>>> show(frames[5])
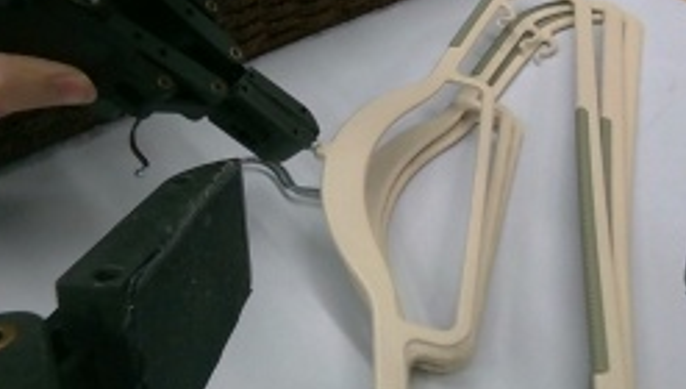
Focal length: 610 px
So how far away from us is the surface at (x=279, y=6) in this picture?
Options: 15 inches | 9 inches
15 inches
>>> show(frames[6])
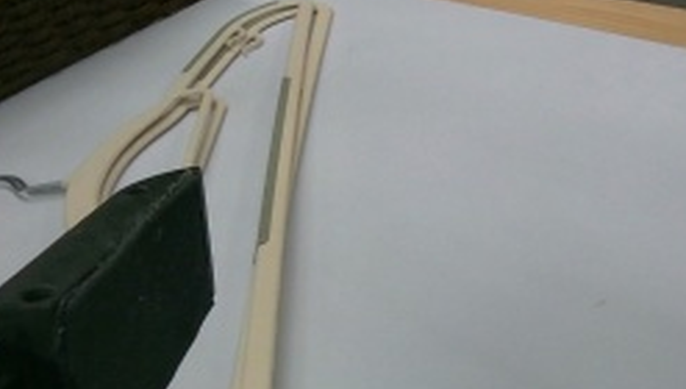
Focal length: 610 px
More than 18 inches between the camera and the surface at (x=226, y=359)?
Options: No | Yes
No
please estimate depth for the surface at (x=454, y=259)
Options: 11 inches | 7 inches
11 inches
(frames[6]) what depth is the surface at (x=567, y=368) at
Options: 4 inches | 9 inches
9 inches
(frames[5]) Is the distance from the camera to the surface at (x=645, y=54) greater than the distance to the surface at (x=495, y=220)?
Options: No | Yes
Yes
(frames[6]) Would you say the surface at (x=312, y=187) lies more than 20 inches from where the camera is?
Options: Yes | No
No
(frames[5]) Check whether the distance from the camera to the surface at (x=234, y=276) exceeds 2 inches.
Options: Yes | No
Yes
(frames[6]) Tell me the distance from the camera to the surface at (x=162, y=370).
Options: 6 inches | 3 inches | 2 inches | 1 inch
3 inches
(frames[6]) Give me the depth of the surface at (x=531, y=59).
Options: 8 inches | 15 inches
15 inches
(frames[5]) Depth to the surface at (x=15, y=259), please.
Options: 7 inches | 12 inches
12 inches
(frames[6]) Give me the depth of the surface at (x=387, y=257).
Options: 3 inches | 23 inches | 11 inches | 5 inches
11 inches
